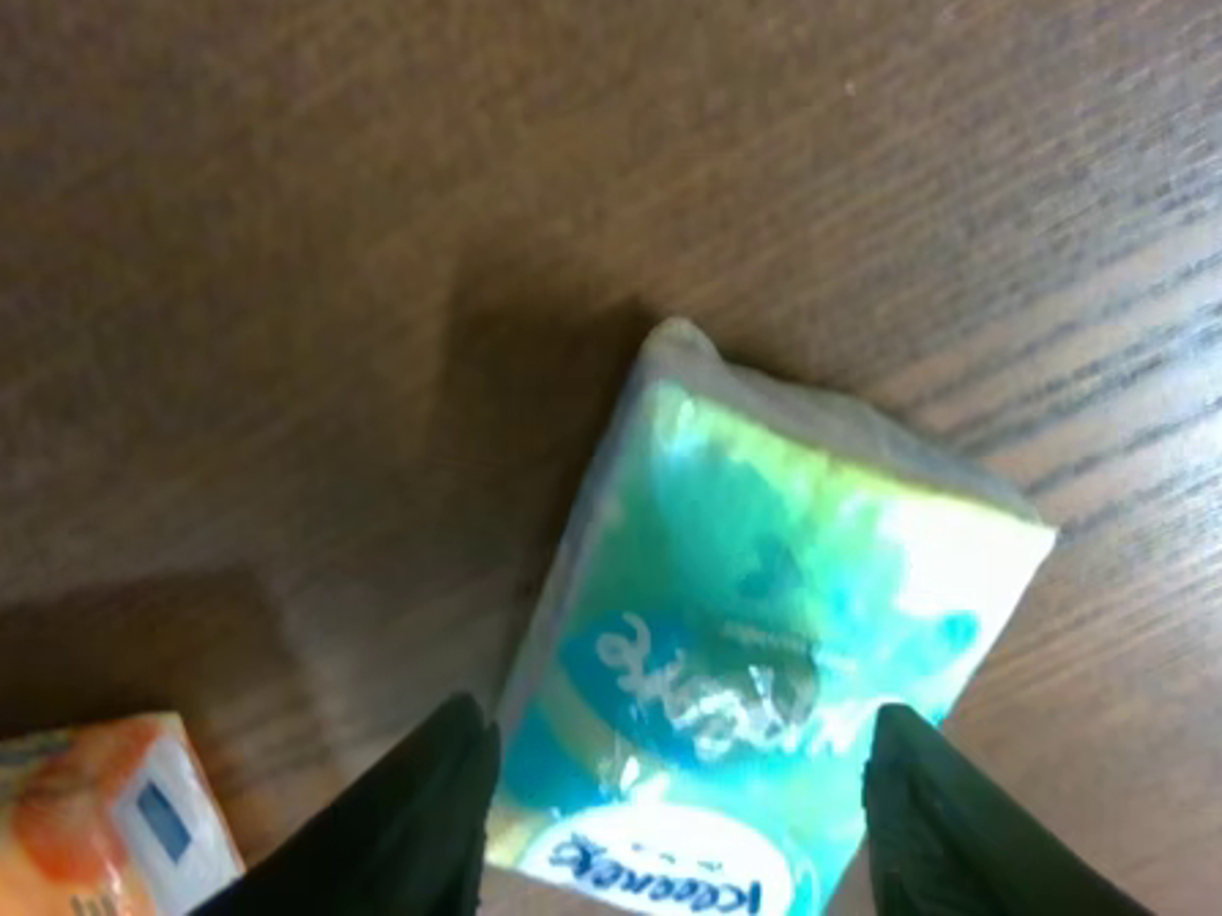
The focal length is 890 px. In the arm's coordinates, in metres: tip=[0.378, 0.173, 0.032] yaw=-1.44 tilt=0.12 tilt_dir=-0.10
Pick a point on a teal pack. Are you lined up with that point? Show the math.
Teal pack: pixel (799, 559)
Where the gripper would land: (669, 695)
Offset right in the image ≈ 0.015 m
Offset up in the image ≈ 0.018 m
Image right, in the arm's axes = (cos(yaw), sin(yaw)) = (cos(-1.44), sin(-1.44)) = (0.130, -0.991)
Image up, in the arm's axes = (-sin(yaw), cos(yaw)) = (0.991, 0.130)
Move = offset right * image right + offset up * image up = 0.015 * (0.130, -0.991) + 0.018 * (0.991, 0.130) = (0.020, -0.013) m
Goal = tip + move = (0.378, 0.173) + (0.020, -0.013) = (0.398, 0.160) m
Length of the move = sqrt(0.020^2 + (-0.013)^2) = 0.024 m
Lined up (within 0.02 m)? 0.024 >= 0.02, so no
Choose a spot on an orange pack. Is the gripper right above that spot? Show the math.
Orange pack: pixel (58, 821)
Where the gripper would land: (669, 695)
Offset right in the image ≈ -0.081 m
Offset up in the image ≈ -0.024 m
Image right, in the arm's axes = (cos(yaw), sin(yaw)) = (cos(-1.44), sin(-1.44)) = (0.130, -0.991)
Image up, in the arm's axes = (-sin(yaw), cos(yaw)) = (0.991, 0.130)
Move = offset right * image right + offset up * image up = -0.081 * (0.130, -0.991) + (-0.024) * (0.991, 0.130) = (-0.034, 0.077) m
Goal = tip + move = (0.378, 0.173) + (-0.034, 0.077) = (0.344, 0.250) m
Length of the move = sqrt((-0.034)^2 + 0.077^2) = 0.084 m
Lined up (within 0.02 m)? 0.084 >= 0.02, so no
